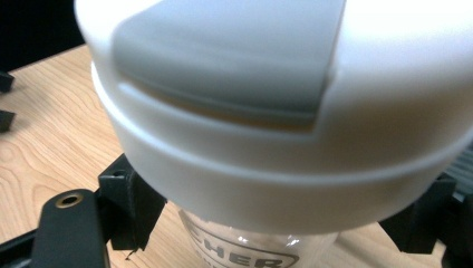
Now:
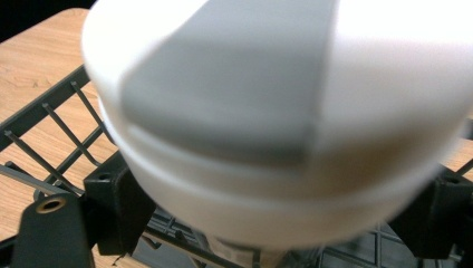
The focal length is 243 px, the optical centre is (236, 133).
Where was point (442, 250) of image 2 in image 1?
on the gripper
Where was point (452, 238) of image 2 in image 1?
on the gripper
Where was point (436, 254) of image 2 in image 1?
on the gripper
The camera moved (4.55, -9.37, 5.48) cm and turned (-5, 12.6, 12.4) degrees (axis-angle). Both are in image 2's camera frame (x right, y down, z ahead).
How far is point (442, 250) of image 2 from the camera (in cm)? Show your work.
Match in image 1: it moves with the camera, so can't triangulate
Depth: about 6.5 cm
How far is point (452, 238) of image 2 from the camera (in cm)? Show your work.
Match in image 1: it moves with the camera, so can't triangulate
Depth: about 6.4 cm
